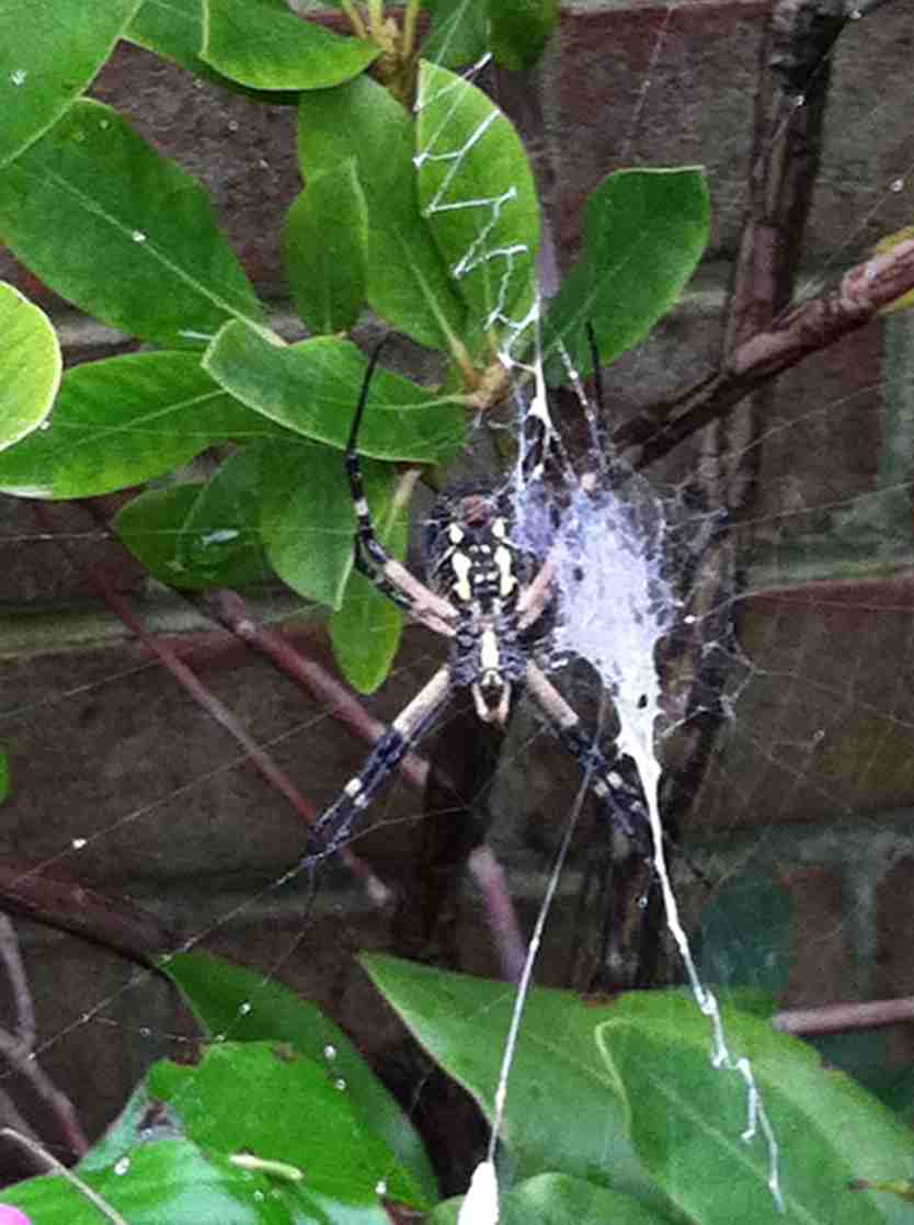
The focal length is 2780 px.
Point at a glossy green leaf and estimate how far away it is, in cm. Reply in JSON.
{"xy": [541, 1069], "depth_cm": 32.6}
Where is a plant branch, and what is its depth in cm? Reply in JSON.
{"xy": [227, 724], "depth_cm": 40.6}
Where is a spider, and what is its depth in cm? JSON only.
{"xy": [480, 639], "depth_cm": 37.2}
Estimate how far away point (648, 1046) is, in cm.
30.2
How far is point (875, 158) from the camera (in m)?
0.417
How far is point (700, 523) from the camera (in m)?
0.381
